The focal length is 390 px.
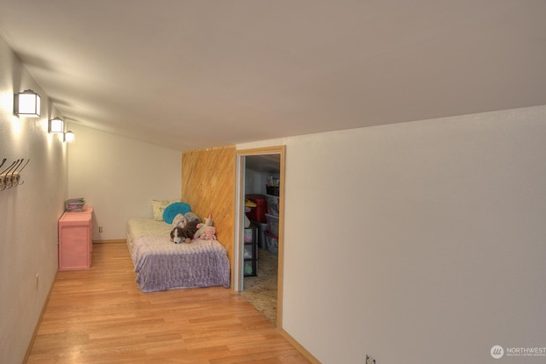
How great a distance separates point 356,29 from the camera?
1295 millimetres

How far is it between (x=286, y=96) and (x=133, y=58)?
89 cm

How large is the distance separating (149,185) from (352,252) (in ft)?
20.3

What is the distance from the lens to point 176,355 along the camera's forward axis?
326cm

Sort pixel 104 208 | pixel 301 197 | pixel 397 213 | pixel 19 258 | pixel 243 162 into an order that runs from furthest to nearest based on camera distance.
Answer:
pixel 104 208 → pixel 243 162 → pixel 301 197 → pixel 19 258 → pixel 397 213

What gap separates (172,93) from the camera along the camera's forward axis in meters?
2.84

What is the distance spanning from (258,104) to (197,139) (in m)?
2.93

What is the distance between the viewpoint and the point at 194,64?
2060 mm

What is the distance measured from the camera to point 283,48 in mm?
1597

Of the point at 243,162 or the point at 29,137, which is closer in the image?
the point at 29,137

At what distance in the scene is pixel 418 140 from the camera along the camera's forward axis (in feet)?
6.80

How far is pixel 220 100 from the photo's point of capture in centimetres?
272

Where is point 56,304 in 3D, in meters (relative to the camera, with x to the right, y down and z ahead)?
(-2.42, 1.37, 4.35)

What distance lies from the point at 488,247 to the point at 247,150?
3206 millimetres

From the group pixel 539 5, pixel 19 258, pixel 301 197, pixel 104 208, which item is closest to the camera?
pixel 539 5

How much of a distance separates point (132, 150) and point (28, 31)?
5.94 meters

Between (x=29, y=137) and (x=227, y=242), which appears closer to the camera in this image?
(x=29, y=137)

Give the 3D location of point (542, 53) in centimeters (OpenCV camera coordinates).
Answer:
(81, -39, 117)

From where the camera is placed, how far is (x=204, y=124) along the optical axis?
3.86 metres

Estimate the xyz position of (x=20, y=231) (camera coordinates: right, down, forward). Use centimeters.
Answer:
(-182, 35, 281)

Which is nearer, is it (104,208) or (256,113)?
(256,113)

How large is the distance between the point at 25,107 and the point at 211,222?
347 centimetres

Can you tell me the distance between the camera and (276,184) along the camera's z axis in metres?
6.76
